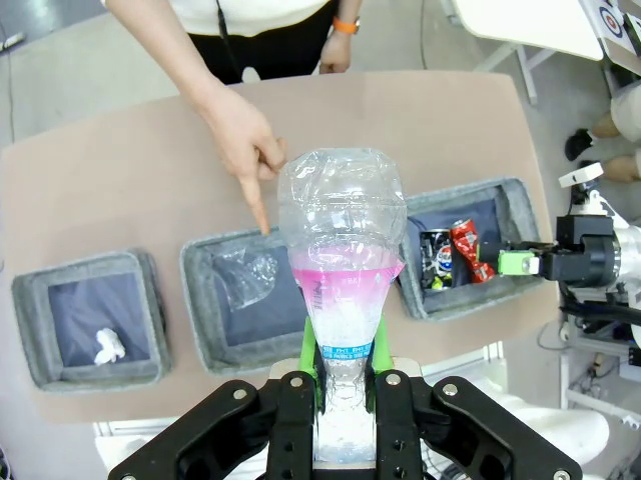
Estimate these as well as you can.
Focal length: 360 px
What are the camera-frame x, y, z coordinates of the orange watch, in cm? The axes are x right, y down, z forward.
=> (4.0, -41.5, 60.6)
